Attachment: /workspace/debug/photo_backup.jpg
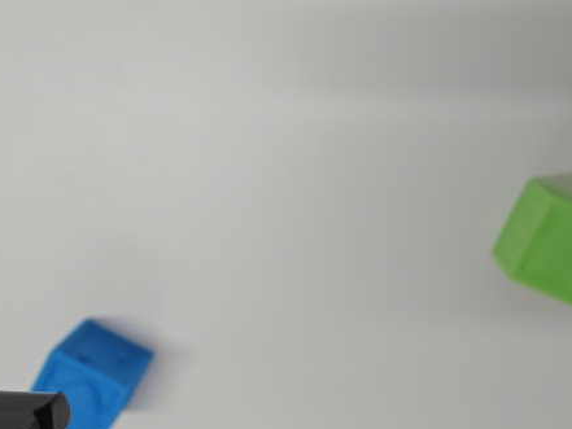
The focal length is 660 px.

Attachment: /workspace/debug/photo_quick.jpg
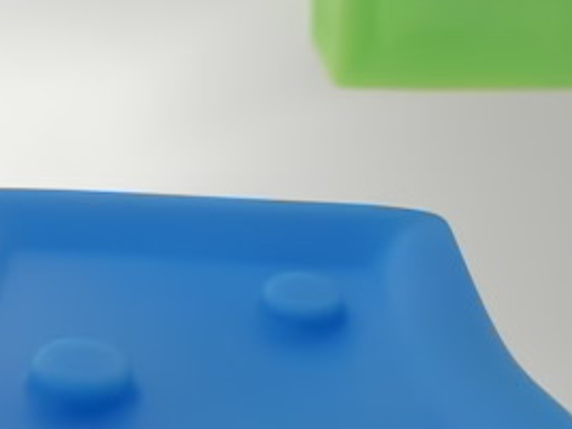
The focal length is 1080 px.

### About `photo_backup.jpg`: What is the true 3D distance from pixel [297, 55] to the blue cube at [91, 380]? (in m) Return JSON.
{"answer_m": 0.242}

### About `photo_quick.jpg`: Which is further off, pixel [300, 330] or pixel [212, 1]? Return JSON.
{"answer": "pixel [212, 1]"}

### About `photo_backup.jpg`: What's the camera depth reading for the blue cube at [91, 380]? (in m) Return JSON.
{"answer_m": 0.425}

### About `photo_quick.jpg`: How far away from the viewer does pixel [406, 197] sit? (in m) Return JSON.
{"answer_m": 0.265}

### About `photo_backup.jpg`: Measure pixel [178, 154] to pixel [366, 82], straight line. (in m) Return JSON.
{"answer_m": 0.130}

